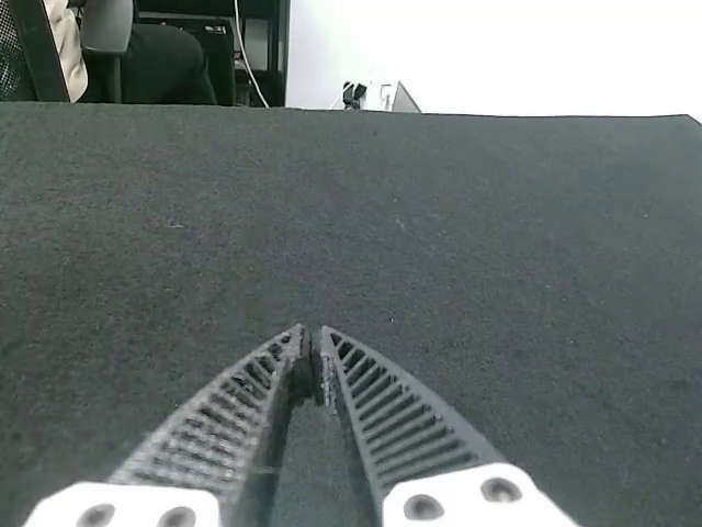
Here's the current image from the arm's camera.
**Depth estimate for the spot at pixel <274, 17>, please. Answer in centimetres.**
145.6 centimetres

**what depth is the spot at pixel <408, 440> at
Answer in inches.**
3.6 inches

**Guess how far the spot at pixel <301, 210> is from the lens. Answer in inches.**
12.1 inches

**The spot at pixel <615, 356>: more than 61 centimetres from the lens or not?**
no

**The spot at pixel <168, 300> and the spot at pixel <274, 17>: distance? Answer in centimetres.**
141.2 centimetres

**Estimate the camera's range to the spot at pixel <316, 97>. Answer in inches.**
65.2 inches

